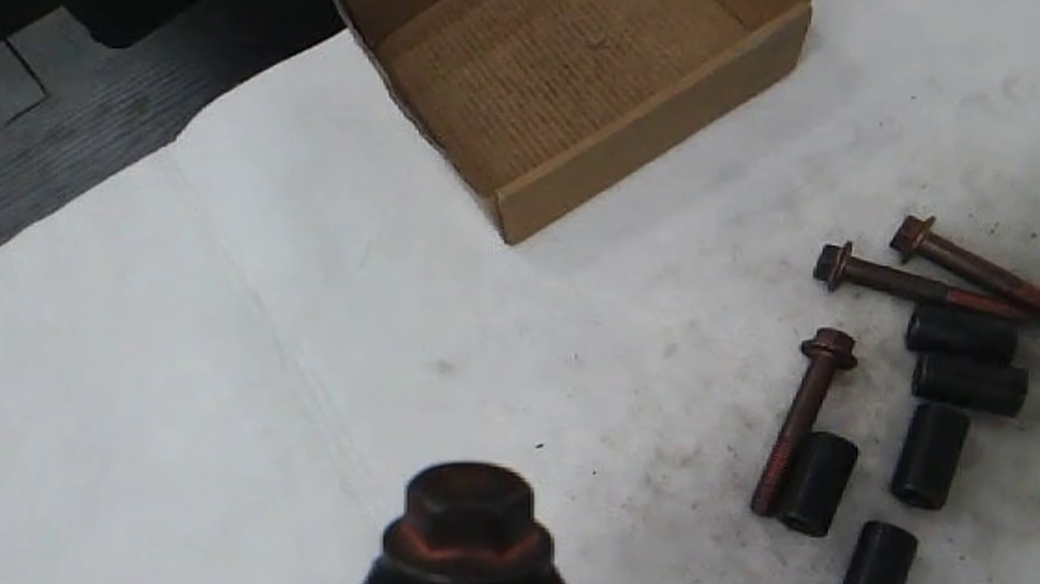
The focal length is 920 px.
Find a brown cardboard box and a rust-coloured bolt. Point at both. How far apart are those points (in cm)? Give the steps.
Brown cardboard box: at (553, 73), depth ~ 43.2 cm
Rust-coloured bolt: at (830, 352), depth ~ 34.0 cm
Offset across the image ~ 16.0 cm
Depth offset = 43.2 - 34.0 = 9.2 cm
Straight-line distance = sqrt(offset across the image**2 + depth offset**2) = sqrt(16.0**2 + 9.2**2) = 18.5 cm
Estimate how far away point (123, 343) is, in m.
0.425
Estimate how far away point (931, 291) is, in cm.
34.5
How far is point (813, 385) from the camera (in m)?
0.339
